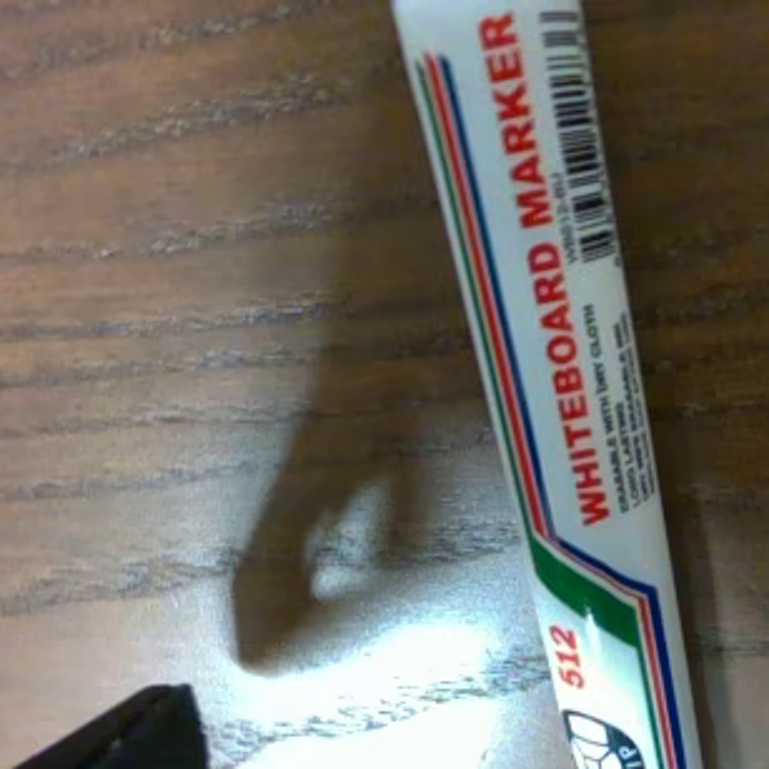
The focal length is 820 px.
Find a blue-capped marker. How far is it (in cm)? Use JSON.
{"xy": [497, 51], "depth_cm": 6.5}
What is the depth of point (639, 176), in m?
0.082
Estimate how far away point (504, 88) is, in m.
0.066
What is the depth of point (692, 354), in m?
0.087
